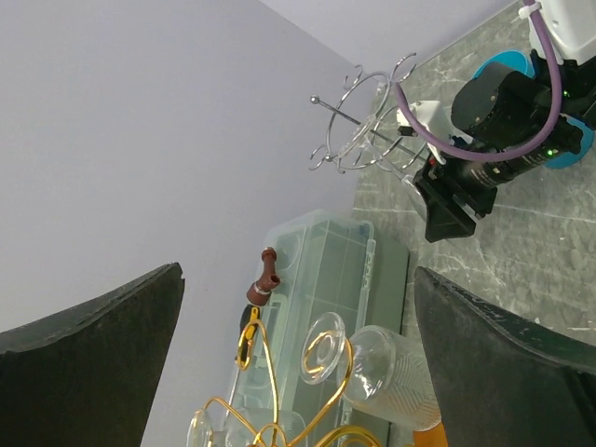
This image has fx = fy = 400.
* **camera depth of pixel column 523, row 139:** 14.8 inches.
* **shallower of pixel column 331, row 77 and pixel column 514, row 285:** Pixel column 514, row 285.
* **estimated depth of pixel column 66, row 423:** 3.2 inches.
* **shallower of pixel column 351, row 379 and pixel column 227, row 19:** Pixel column 351, row 379.
